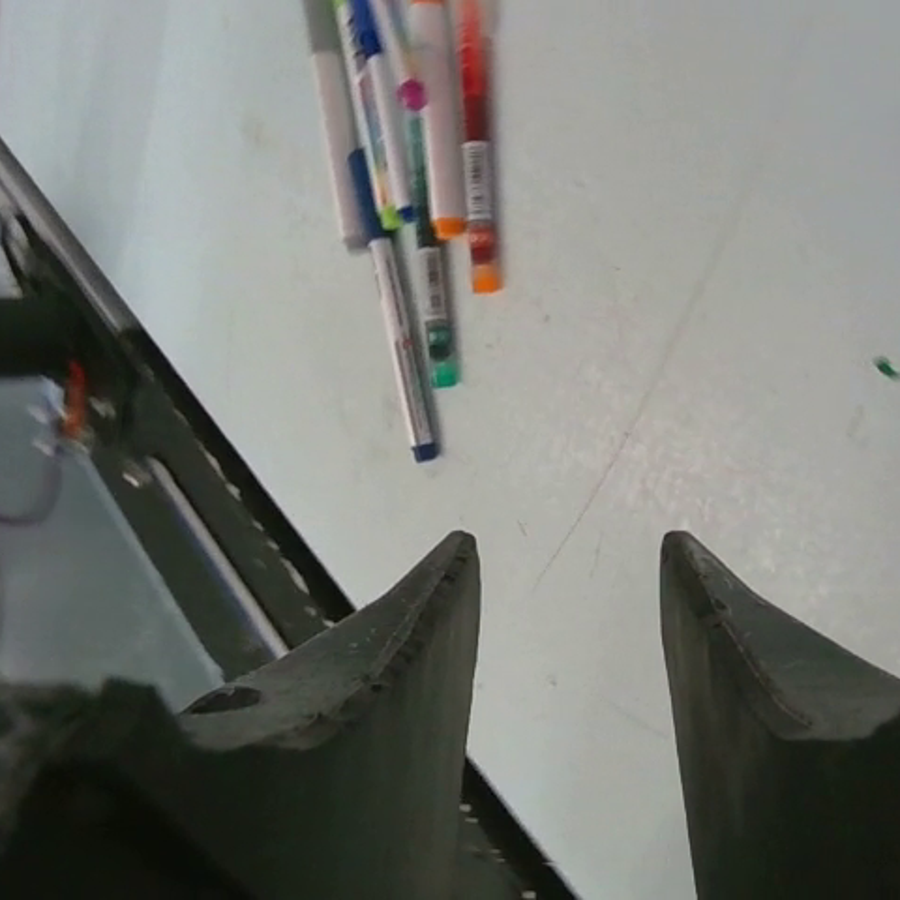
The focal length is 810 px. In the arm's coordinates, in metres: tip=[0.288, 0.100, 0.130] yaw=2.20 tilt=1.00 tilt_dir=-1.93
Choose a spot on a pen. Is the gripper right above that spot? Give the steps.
Pen: at (473, 55)
Where the gripper would land: (842, 474)
Offset right in the image ~ -0.144 m
Offset up in the image ~ 0.154 m
Image right, in the arm's axes = (cos(yaw), sin(yaw)) = (cos(2.20), sin(2.20)) = (-0.589, 0.808)
Image up, in the arm's axes = (-sin(yaw), cos(yaw)) = (-0.808, -0.589)
Move = offset right * image right + offset up * image up = -0.144 * (-0.589, 0.808) + 0.154 * (-0.808, -0.589) = (-0.040, -0.207) m
Target = tip + move = (0.288, 0.100) + (-0.040, -0.207) = (0.248, -0.107) m
Distance to move = sqrt((-0.040)**2 + (-0.207)**2) = 0.211 m
Lined up (within 0.02 m)? 0.211 >= 0.02, so no
